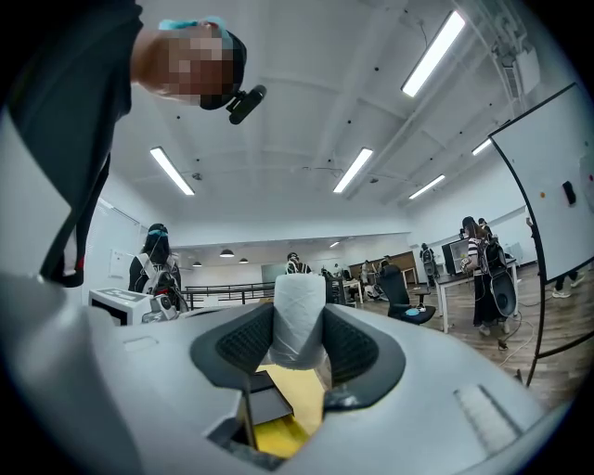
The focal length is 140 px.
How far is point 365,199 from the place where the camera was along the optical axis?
4407 millimetres

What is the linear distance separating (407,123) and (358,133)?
37.74 inches

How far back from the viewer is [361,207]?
427.9 cm

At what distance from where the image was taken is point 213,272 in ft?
18.793

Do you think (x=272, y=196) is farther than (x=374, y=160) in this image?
Yes

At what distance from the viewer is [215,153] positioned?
2.381m

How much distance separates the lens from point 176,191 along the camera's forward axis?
288.4cm

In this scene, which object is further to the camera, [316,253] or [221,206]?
[316,253]

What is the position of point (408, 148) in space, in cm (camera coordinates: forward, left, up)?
(242.8, -247.0, 193.7)

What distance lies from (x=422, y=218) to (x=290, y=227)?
4.532m

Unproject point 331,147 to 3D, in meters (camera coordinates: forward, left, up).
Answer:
(2.518, -0.627, 1.741)

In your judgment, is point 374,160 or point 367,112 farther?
point 374,160

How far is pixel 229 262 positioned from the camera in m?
5.936

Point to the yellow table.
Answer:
(303, 395)

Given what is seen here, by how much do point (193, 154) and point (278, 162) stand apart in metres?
1.855

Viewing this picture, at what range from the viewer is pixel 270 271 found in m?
6.014

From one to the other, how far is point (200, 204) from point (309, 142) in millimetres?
3188

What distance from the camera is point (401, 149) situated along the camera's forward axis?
2.492 m
